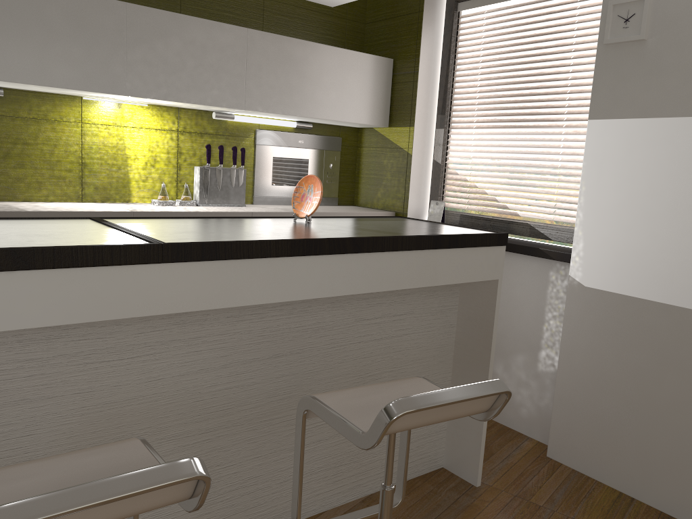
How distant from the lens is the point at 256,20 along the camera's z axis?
3.60 m

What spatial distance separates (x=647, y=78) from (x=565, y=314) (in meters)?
1.10

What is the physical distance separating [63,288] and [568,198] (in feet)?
8.42

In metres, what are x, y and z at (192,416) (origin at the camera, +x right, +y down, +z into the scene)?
(-0.50, 0.52, 1.96)

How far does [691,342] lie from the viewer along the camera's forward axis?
243cm

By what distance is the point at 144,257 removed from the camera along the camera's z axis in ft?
5.14

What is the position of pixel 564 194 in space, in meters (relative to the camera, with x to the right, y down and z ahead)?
(1.16, -0.35, 3.17)

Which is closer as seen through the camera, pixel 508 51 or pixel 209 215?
pixel 209 215

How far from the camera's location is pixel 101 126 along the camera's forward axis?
125 inches

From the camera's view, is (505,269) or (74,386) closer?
(74,386)

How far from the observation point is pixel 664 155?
97.4 inches

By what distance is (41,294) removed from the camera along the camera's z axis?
1.43 meters

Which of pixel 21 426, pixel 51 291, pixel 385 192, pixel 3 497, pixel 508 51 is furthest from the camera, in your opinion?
pixel 385 192

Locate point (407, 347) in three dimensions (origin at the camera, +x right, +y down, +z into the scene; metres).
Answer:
(0.26, 0.37, 2.54)

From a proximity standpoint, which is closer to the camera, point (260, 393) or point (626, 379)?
point (260, 393)

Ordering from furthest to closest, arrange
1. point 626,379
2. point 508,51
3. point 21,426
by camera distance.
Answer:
point 508,51
point 626,379
point 21,426

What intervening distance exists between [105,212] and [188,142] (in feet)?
2.74

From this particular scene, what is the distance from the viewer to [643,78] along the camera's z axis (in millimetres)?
2531

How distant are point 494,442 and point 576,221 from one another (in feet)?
3.95

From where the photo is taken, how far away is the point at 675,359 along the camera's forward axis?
2.48 meters

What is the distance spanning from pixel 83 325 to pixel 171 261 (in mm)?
345

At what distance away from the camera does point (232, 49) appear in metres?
3.19

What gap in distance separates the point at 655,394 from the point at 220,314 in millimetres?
1866
